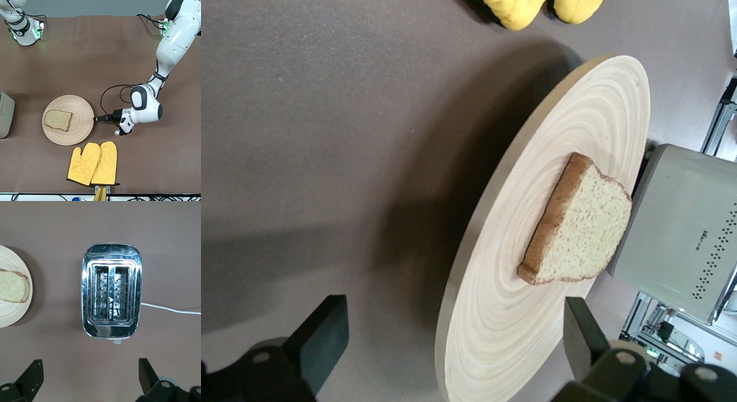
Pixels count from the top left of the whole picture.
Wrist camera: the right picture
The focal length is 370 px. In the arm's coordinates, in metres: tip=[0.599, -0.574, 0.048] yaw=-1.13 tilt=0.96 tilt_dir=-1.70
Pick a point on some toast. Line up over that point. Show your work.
Toast: at (579, 222)
Where the gripper would land: (381, 265)
Gap right in the picture ≈ 0.177 m
Gap up in the picture ≈ -0.065 m (as if seen from straight overhead; perspective puts the point's pixel above the landing spot)
Picture right, in the arm's axes = (cos(yaw), sin(yaw)) = (cos(-1.13), sin(-1.13)) = (0.427, -0.904)
Picture up, in the arm's axes = (-sin(yaw), cos(yaw)) = (0.904, 0.427)
Move = gap right × picture right + gap up × picture up = 0.177 × (0.427, -0.904) + (-0.065) × (0.904, 0.427) = (0.017, -0.188) m
New position = tip + move = (0.599, -0.574) + (0.017, -0.188) = (0.616, -0.762) m
Distance to move = √(0.017² + (-0.188)²) = 0.189 m
Lined up to begin with (within 0.02 m)? 0.189 ≥ 0.02, so no
